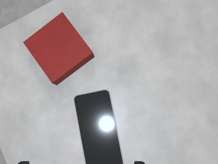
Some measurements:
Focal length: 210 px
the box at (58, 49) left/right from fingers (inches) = 2 to the left
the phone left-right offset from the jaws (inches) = 1 to the right
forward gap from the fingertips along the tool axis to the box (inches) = 11
